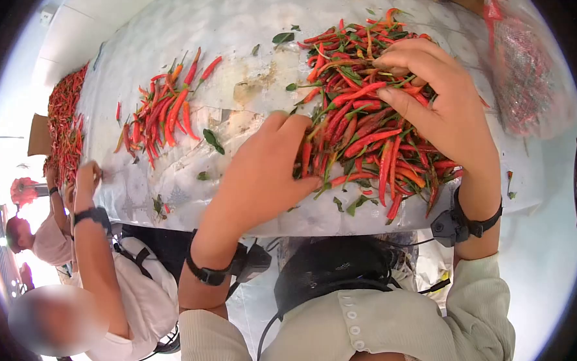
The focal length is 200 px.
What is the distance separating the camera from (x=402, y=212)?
0.230 m

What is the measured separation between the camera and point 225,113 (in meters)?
0.273

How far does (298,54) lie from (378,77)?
0.120 m

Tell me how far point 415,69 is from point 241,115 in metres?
0.227

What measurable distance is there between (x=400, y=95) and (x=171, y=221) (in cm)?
36.6

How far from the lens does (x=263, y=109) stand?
26.1cm

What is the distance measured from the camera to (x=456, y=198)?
19.2 centimetres

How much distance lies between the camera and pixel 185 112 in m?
0.279

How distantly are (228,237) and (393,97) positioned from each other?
197 mm

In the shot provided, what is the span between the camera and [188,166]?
0.283 metres

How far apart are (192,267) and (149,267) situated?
0.432m

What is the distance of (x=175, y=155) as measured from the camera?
0.292 metres

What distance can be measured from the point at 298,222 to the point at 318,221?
0.085ft

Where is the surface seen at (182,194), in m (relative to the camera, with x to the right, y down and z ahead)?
(-0.172, 0.022, 0.290)

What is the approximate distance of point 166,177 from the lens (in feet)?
0.976

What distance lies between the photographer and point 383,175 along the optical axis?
21.9cm

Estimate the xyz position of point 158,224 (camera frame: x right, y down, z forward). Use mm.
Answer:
(-242, 81, 306)

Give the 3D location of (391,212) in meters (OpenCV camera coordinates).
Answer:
(0.132, 0.041, 0.228)
